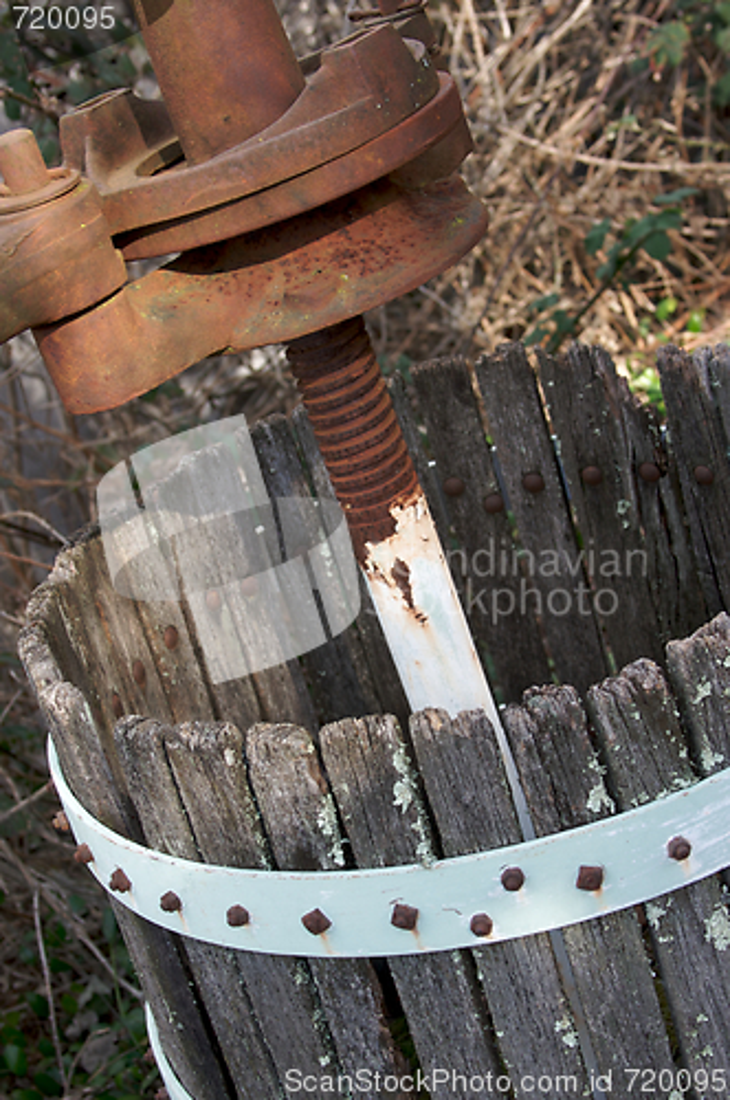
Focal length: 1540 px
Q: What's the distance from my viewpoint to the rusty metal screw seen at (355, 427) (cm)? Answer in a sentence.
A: The rusty metal screw seen at (355, 427) lies at roughly 112.5 centimetres from the camera.
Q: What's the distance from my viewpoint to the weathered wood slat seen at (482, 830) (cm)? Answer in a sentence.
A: The weathered wood slat seen at (482, 830) lies at roughly 103.2 centimetres from the camera.
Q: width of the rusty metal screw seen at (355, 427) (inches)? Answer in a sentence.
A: The rusty metal screw seen at (355, 427) measures 2.3 inches across.
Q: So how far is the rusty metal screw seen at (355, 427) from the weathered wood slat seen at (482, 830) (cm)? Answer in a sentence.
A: The 3D distance between the rusty metal screw seen at (355, 427) and the weathered wood slat seen at (482, 830) comes to 30.5 centimetres.
